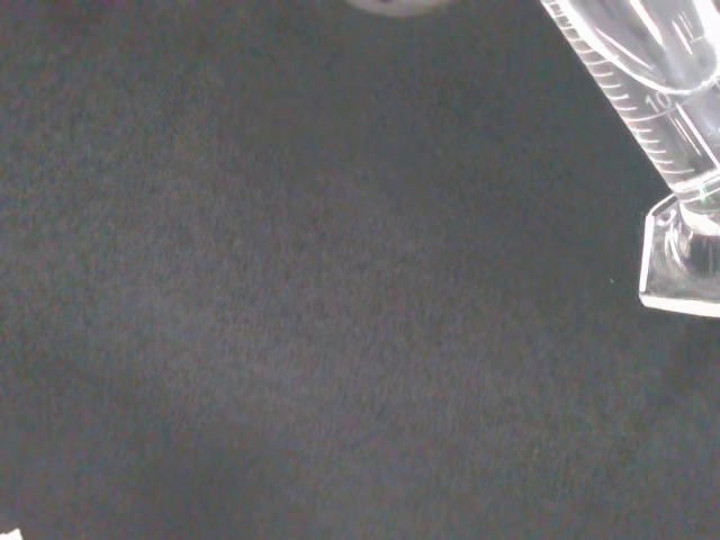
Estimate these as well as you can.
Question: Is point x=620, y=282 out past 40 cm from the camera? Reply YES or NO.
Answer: NO

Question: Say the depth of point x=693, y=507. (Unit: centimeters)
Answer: Approx. 29.2 cm

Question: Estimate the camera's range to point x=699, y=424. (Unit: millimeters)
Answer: Approx. 284 mm

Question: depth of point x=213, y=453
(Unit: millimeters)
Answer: Approx. 305 mm

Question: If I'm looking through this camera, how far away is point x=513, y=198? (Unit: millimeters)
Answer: Approx. 271 mm

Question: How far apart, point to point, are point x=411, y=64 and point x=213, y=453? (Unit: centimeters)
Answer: Approx. 18.6 cm

